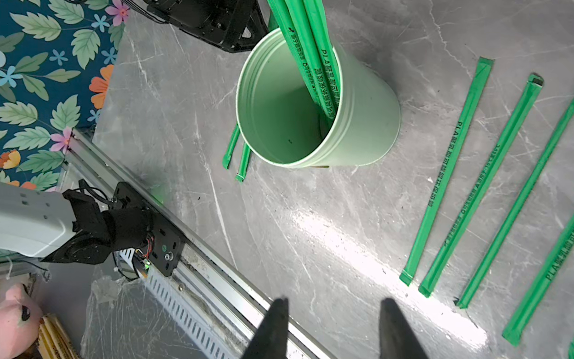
The surface at x=53, y=68 has a depth from the camera of 66.6 cm.
The straight-line distance between the surface at x=226, y=44 and the surface at x=229, y=105 is 18.1 cm.
In this image, the depth of the surface at x=229, y=105 is roughly 48.6 cm.
Between the surface at x=226, y=44 and the surface at x=349, y=9, the one lying at greater depth is the surface at x=349, y=9.
